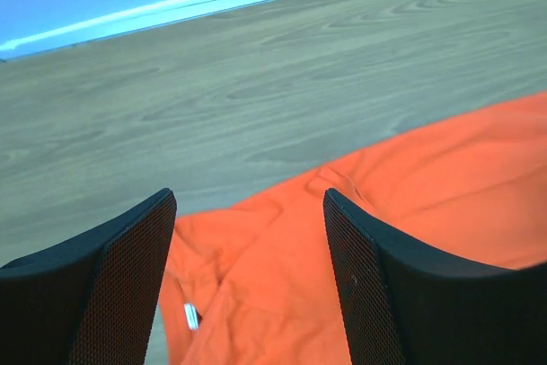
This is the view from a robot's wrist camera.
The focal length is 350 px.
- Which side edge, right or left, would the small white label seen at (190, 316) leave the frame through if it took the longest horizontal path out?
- Right.
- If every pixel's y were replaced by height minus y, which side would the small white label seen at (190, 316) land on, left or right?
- Left.
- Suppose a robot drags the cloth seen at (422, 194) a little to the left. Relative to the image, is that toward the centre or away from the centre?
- Toward the centre.
